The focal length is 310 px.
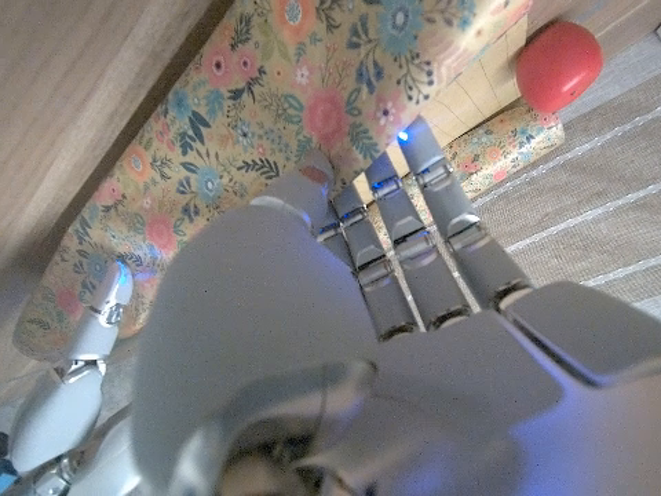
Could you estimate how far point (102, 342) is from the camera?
217mm

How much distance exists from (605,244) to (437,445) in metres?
0.687

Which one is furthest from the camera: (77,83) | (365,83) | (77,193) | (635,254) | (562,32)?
(635,254)

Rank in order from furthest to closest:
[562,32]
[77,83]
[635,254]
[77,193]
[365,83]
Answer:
[635,254], [562,32], [77,193], [77,83], [365,83]

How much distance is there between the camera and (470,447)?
0.051 meters

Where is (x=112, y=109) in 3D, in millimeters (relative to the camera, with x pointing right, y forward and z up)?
(-116, 172, 68)

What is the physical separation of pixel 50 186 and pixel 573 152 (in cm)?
73.0

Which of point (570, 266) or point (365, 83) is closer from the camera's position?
point (365, 83)

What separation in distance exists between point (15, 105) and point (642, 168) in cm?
77.4

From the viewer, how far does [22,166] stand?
0.587 feet

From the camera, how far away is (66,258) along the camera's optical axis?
232 millimetres

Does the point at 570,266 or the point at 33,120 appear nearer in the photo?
the point at 33,120

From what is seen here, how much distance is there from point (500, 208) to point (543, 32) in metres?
0.352

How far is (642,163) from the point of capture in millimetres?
505

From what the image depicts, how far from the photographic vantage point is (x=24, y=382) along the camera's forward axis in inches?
21.47

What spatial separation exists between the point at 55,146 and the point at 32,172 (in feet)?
0.081

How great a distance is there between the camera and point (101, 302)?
0.214m

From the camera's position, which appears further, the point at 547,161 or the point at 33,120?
the point at 547,161

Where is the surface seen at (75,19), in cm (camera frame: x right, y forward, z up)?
(-10.2, 13.1, 8.4)

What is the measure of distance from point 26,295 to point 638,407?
417mm

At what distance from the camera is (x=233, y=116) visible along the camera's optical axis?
0.489 feet

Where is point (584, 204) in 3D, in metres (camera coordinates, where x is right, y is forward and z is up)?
(0.474, 0.548, 0.074)

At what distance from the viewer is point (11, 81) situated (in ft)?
0.461
